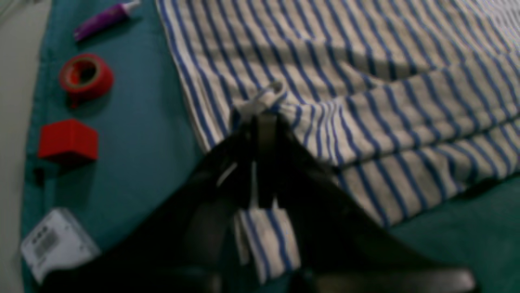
Input: With a gradient filter shading the lower part of the frame, which of the red cube located at x=67, y=149 or the red tape roll receives heavier shading?
Output: the red cube
Input: Should the camera pan right to bring the red tape roll to the centre of the shot?
Output: no
